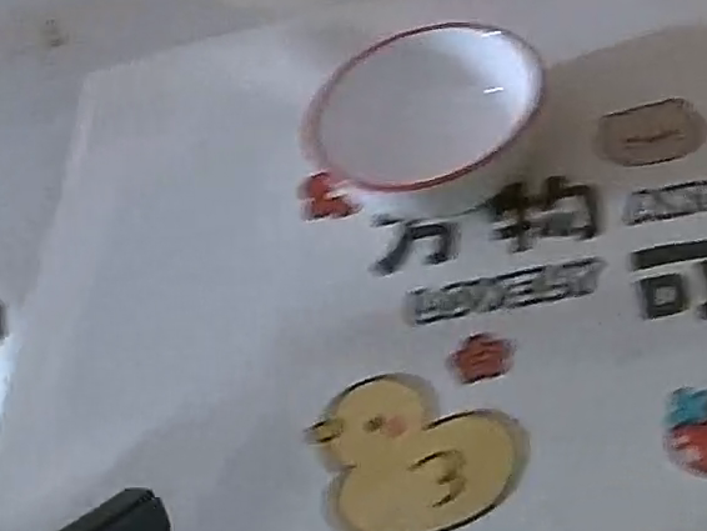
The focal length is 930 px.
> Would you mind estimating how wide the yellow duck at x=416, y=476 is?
About 6.1 centimeters
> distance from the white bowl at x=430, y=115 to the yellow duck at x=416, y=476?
About 15.0 centimeters
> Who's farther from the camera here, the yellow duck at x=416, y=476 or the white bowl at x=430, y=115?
The white bowl
